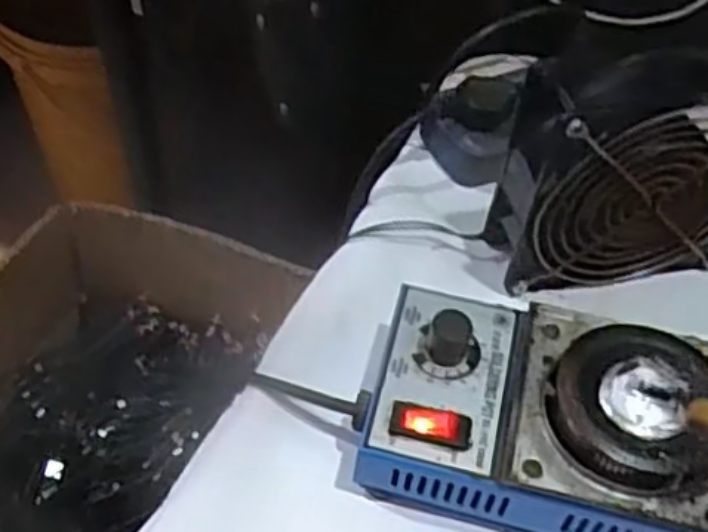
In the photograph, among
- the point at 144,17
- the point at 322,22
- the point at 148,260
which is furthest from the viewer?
the point at 148,260

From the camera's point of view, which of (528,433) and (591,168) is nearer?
(528,433)

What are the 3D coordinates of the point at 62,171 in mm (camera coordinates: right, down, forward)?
(-366, -120, 1089)

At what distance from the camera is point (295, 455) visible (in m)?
0.393

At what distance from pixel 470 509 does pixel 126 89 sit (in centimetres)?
57.7

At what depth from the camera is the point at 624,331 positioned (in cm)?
37.3

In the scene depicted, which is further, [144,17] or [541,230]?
[144,17]

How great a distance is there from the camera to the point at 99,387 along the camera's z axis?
0.752 meters

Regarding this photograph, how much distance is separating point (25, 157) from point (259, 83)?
73.5cm

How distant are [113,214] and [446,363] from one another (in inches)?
18.01

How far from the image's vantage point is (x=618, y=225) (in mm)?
439

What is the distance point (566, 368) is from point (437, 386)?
2.08 inches

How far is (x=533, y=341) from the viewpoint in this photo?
0.393 meters

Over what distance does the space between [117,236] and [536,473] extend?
0.519 m

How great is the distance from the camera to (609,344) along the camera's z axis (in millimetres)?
369

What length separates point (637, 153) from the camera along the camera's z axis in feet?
1.348

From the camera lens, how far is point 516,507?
0.359 metres

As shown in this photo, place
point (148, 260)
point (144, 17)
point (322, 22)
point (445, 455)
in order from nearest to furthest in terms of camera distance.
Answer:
point (445, 455) → point (322, 22) → point (144, 17) → point (148, 260)

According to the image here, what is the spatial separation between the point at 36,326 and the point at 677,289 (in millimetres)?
556

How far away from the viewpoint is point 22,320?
76.1 cm

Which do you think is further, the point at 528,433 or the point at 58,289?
the point at 58,289

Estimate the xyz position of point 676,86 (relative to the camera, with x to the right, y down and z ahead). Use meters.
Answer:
(0.141, -0.078, 0.407)

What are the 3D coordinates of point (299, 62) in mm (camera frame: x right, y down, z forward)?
(-38, -138, 610)
